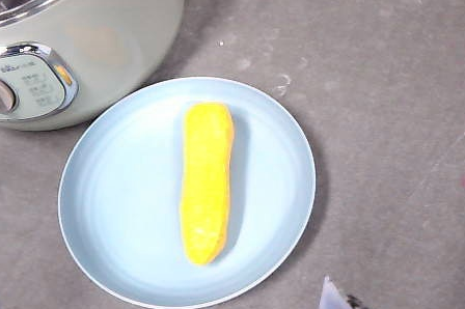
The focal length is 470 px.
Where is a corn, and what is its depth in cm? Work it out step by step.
Position in the image: (206, 183)
Edge pixels: (203, 265), (209, 102)
Size in the image = sqrt((209 - 203)**2 + (265 - 102)**2) = 163 px
Physical size ~ 12.7 cm
Depth = focal length * physical size / size in the image = 470 * 12.7 / 163 = 36.6 cm
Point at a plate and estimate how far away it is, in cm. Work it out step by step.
Position in the image: (127, 203)
Edge pixels: (58, 193), (315, 193)
Size in the image = 315 - 58 = 257 px
Physical size ~ 20.0 cm
Depth = focal length * physical size / size in the image = 470 * 20.0 / 257 = 36.6 cm
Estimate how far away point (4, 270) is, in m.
0.39
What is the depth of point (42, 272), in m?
0.38
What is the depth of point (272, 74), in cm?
41.2
